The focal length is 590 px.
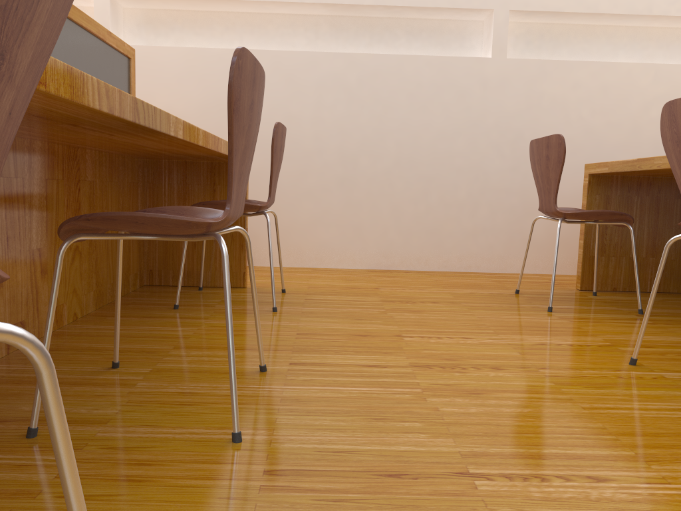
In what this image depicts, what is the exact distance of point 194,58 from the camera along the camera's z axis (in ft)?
10.7

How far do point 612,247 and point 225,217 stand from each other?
7.57ft

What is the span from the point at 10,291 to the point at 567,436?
1364 millimetres

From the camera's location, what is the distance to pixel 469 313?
222 centimetres

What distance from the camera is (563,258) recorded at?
3.42 metres

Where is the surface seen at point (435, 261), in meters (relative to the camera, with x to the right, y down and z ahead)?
(0.55, 0.03, 3.41)

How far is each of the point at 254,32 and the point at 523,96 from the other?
160cm

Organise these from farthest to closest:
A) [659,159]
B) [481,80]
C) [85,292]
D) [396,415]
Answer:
[481,80] → [659,159] → [85,292] → [396,415]

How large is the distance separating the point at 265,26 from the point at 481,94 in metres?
1.32

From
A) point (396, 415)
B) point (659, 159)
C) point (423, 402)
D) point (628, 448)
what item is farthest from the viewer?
point (659, 159)

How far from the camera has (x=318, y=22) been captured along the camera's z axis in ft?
11.4

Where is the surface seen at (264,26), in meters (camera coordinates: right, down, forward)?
(-0.45, -1.34, 3.46)

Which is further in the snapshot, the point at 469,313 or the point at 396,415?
the point at 469,313

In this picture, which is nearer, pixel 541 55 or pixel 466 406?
pixel 466 406

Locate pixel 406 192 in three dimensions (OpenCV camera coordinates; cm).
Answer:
(37, -36, 336)

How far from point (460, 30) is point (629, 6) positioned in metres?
0.92

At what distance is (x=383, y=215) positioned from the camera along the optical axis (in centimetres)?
337

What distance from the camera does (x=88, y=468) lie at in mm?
923

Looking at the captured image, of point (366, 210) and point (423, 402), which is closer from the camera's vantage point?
point (423, 402)

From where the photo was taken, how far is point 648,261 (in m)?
2.84

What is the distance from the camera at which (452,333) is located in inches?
74.5

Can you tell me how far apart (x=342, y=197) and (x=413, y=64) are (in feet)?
2.73

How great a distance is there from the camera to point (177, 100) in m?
3.29
